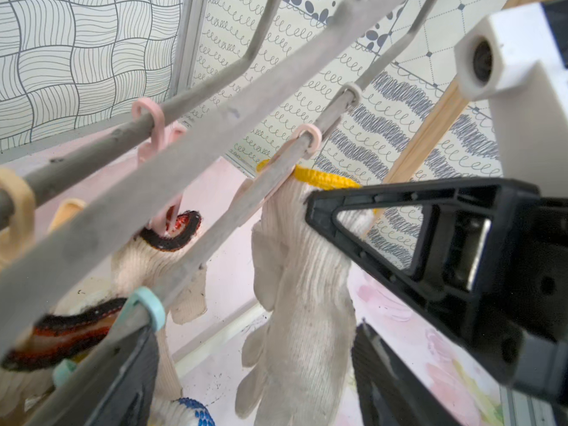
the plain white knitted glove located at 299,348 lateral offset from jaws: right 1 inch
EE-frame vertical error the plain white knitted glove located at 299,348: down 2 inches
